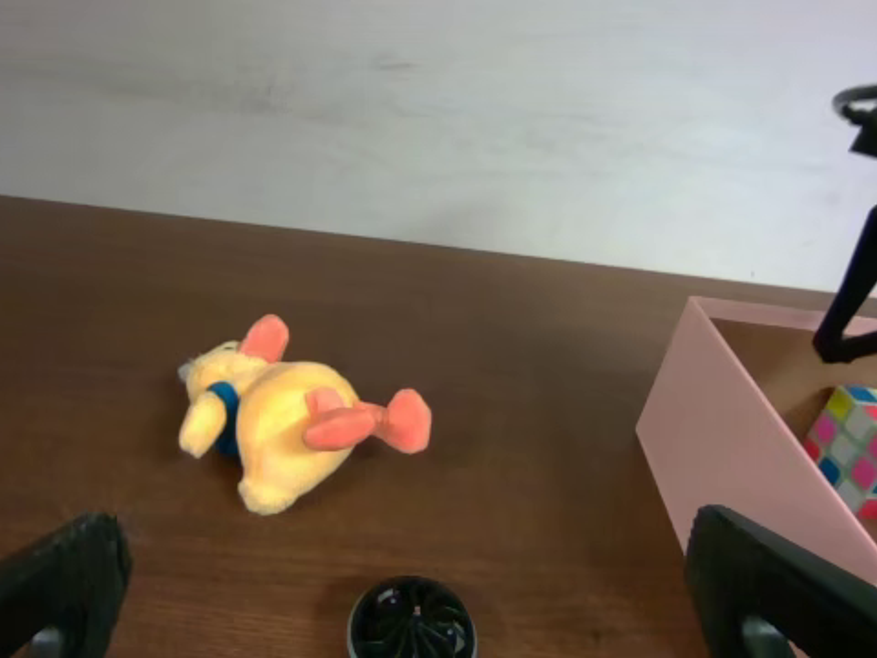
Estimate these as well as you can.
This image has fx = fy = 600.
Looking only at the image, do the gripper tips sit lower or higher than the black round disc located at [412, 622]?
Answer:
Higher.
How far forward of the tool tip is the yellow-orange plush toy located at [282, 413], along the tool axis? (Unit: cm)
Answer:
17.5 centimeters.
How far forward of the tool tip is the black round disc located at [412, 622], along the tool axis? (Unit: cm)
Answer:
9.2 centimeters.
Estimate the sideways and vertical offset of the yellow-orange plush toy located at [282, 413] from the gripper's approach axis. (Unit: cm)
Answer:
Left 6.1 centimeters; down 9.4 centimeters.
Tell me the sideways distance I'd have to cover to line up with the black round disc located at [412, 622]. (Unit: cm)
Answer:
Right 0.3 centimeters.
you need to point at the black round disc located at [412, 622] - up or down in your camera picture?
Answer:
Down.
